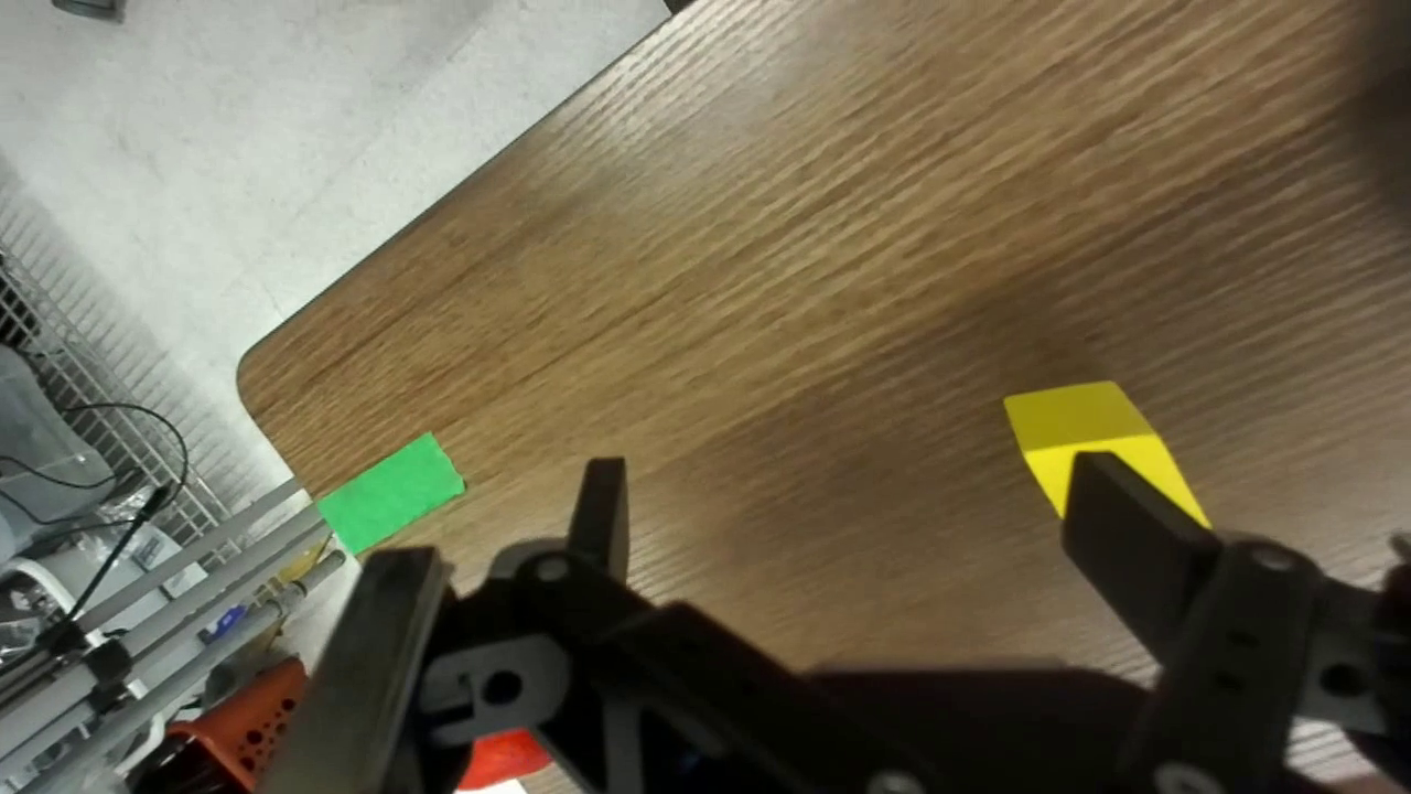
Spin the picture half a turn in its own plane. Which side of the green tape strip is the yellow block seen at column 1070, row 420 on then, left or right?
left
Splitting the image with a vertical line between the yellow block seen at column 1070, row 420 and the green tape strip, is the green tape strip in the left or right part?
left
